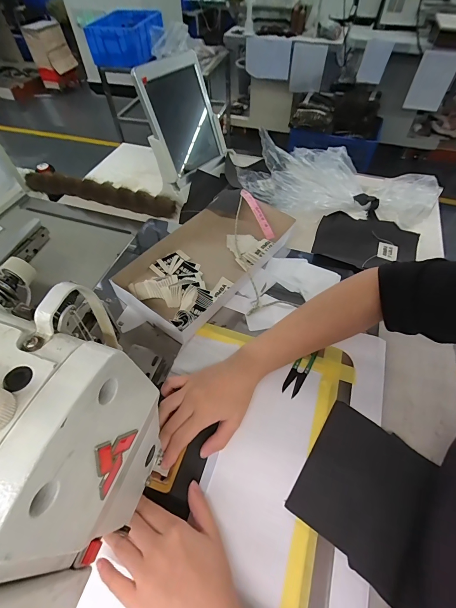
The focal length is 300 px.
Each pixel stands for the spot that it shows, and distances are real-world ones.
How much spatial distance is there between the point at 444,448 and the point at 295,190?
472mm

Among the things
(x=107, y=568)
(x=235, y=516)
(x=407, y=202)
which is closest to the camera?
(x=107, y=568)

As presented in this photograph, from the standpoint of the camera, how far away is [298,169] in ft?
2.024

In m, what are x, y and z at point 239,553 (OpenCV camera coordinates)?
(0.011, 0.251, 0.305)

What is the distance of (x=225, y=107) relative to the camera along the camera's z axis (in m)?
2.324

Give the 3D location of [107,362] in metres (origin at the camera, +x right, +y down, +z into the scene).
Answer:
(-0.061, 0.030, 0.154)

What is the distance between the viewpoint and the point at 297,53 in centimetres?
194.6

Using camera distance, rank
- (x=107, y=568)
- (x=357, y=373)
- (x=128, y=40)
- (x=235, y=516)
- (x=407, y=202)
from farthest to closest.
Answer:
(x=128, y=40)
(x=407, y=202)
(x=357, y=373)
(x=235, y=516)
(x=107, y=568)

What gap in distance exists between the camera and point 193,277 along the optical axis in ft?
1.640

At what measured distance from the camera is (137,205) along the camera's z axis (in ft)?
2.065

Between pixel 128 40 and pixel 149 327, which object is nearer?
pixel 149 327

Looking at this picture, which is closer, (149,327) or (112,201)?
(149,327)

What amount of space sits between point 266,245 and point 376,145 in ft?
7.185

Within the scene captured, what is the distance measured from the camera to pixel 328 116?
2.039m

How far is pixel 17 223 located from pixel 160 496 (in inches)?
22.99

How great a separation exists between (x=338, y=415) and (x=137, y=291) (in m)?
0.346

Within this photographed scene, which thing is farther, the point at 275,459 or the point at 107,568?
the point at 275,459

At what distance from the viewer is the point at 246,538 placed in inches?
12.26

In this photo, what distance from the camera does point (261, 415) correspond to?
0.382m

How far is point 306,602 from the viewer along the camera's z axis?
11.12 inches

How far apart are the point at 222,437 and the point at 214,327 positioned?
161mm

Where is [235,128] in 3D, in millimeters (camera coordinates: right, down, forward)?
(60, -1398, 2410)

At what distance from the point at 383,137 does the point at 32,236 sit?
2696mm
